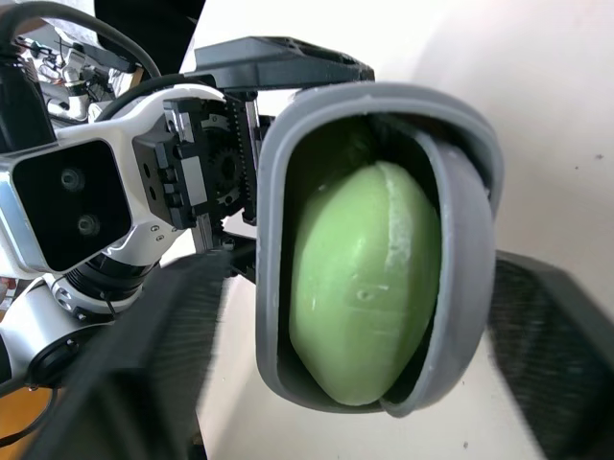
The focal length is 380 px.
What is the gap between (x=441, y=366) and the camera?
6.4 centimetres

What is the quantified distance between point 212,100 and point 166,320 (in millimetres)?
108

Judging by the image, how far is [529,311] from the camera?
0.070 metres

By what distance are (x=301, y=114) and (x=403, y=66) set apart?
0.173m

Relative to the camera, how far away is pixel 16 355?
26.4cm

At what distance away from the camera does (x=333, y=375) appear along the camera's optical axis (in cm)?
7.1

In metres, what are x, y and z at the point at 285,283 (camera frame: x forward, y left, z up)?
(0.078, 0.005, -0.011)

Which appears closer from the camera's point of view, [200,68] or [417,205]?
[417,205]

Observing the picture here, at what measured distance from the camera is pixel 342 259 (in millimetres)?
64

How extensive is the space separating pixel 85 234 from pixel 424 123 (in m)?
0.122

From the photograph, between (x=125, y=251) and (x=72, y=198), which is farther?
(x=125, y=251)

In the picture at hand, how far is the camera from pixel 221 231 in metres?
0.161

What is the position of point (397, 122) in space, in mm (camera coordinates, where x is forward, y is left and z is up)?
(68, -16, 20)

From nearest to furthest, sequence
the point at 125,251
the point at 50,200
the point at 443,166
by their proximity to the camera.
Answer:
1. the point at 443,166
2. the point at 50,200
3. the point at 125,251

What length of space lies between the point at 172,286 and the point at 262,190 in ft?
0.079

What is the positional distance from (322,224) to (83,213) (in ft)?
0.340

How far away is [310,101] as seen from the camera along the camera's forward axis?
0.227 ft

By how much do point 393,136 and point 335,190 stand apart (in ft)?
0.053

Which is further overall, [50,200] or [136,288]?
[136,288]

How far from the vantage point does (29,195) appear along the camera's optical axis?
0.113 meters

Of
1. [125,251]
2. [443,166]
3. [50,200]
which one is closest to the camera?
[443,166]

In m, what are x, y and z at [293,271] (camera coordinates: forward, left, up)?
(0.075, 0.003, -0.008)

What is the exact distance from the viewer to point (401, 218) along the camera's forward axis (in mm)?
62
